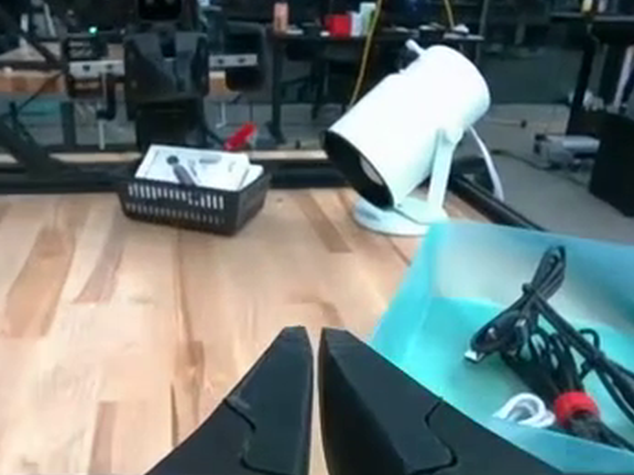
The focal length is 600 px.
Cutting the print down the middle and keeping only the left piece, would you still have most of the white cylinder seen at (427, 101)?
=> No
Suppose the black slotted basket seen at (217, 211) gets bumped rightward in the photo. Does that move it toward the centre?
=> Yes
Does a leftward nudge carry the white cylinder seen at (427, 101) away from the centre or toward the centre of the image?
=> Toward the centre
